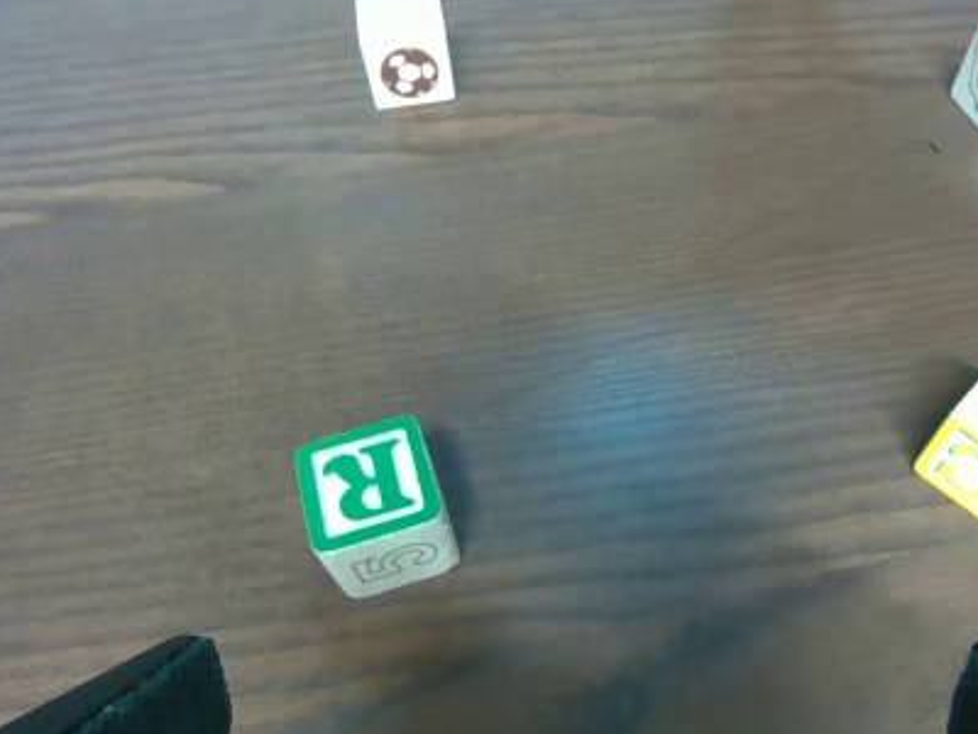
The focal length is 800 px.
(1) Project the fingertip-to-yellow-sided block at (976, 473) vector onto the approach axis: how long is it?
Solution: Approximately 10.1 cm.
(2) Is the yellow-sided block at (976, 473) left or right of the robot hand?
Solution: Right.
